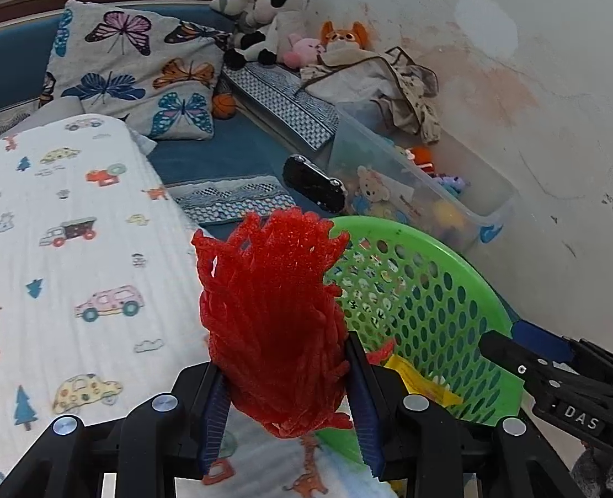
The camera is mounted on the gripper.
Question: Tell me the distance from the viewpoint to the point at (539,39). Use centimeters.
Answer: About 55.3 cm

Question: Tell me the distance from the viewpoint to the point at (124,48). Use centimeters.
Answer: About 77.7 cm

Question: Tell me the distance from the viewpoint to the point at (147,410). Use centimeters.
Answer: About 6.8 cm

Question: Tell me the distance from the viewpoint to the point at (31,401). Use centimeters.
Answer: About 14.7 cm

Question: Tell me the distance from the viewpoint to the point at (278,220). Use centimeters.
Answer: About 10.6 cm

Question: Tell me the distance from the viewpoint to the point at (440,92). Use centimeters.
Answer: About 81.7 cm

